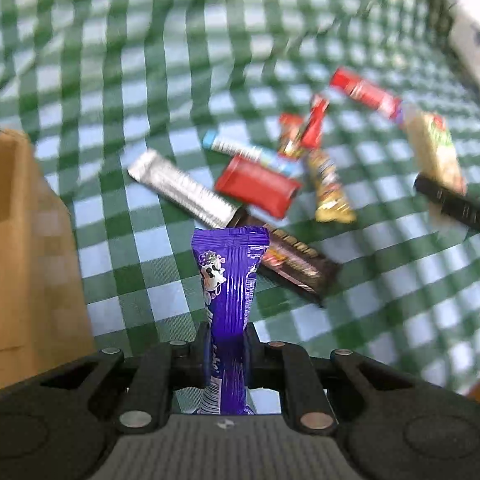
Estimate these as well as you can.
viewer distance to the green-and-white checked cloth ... 33 centimeters
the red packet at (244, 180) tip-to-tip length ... 8 centimeters
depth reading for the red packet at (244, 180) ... 32 centimeters
